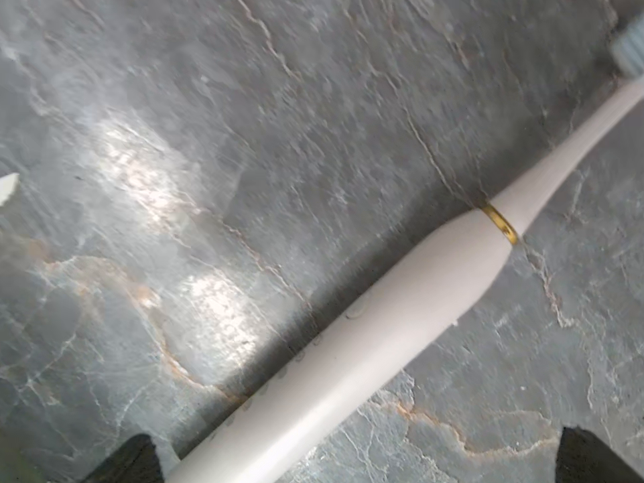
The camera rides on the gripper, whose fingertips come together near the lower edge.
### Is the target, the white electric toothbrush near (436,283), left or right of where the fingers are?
Right!

